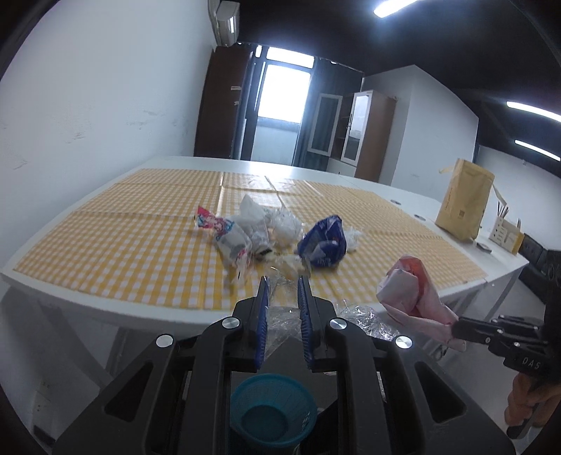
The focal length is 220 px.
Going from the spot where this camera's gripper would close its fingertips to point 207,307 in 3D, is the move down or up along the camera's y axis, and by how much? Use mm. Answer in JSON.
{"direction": "down", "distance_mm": 58}

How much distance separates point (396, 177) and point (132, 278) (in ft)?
9.359

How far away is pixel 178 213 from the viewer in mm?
463

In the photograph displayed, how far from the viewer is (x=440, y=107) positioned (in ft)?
6.667

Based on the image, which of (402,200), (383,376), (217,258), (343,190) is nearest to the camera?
(383,376)

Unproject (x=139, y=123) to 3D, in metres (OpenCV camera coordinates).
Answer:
(-0.728, -0.557, 0.815)

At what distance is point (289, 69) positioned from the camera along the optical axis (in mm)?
3014

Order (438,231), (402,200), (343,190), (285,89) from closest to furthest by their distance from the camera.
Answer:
(438,231)
(343,190)
(402,200)
(285,89)

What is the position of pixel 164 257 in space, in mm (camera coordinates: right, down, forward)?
(-191, 41, 311)

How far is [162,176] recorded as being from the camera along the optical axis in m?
0.725

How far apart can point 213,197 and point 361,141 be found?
2.477m

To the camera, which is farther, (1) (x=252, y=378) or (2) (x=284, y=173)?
(2) (x=284, y=173)

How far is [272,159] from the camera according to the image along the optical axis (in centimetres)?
378.8

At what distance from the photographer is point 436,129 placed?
7.126 ft

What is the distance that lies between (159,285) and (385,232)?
578 millimetres

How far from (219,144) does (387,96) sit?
7.509 ft

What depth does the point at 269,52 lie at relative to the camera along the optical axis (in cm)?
274.8

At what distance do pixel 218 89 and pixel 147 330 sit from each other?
2592 mm

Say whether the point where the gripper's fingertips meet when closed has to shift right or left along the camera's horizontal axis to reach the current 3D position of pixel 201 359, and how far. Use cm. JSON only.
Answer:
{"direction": "left", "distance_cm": 2.6}

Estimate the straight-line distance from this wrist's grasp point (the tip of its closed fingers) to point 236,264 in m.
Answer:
0.202

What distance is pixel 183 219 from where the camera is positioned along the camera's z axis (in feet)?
1.436

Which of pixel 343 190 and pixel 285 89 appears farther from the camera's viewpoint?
pixel 285 89

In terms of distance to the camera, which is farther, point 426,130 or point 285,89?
point 285,89

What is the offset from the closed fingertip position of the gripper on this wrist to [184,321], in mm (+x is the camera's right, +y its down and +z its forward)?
(-113, 68, 85)

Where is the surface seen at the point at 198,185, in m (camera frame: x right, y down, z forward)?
(-0.281, -0.157, 0.675)

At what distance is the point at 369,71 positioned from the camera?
2709 mm

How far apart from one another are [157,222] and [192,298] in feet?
0.796
